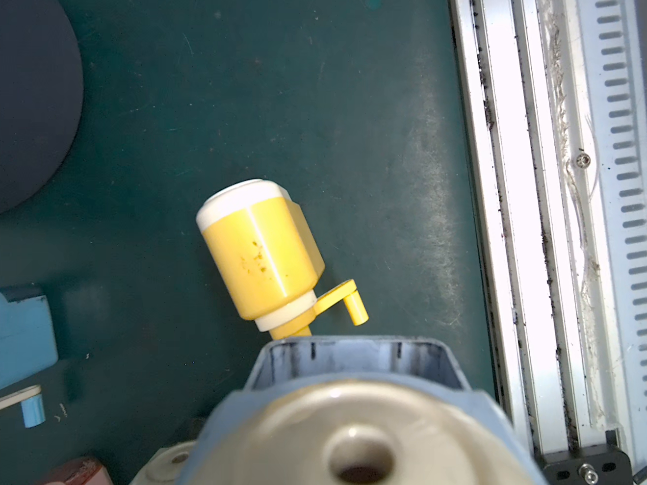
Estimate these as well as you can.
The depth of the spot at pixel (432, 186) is 24.1 cm.
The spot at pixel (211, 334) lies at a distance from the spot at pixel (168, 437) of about 8.0 cm.
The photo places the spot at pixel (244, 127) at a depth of 25.1 cm.
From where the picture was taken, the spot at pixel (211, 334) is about 25.6 cm away.
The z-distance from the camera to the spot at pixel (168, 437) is 26.0 cm.
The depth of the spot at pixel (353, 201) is 24.6 cm.
